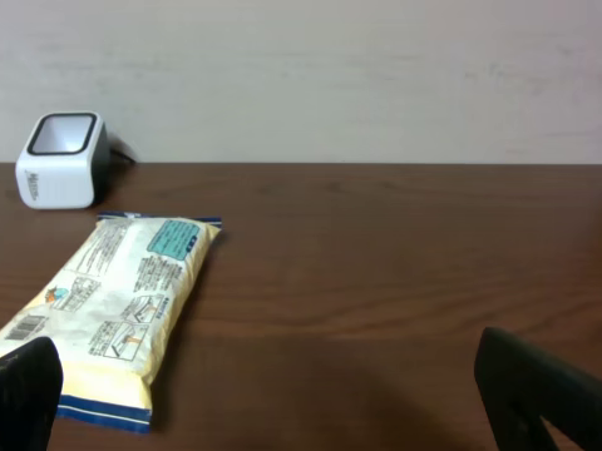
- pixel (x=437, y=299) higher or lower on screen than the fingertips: higher
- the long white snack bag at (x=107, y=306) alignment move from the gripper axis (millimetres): left 113, down 106
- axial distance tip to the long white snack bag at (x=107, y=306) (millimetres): 170
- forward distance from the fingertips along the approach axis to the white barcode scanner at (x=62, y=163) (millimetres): 378
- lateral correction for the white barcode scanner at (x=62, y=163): left
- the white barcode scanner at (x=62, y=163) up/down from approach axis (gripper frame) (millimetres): down 59
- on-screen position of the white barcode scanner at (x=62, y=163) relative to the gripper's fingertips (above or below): above
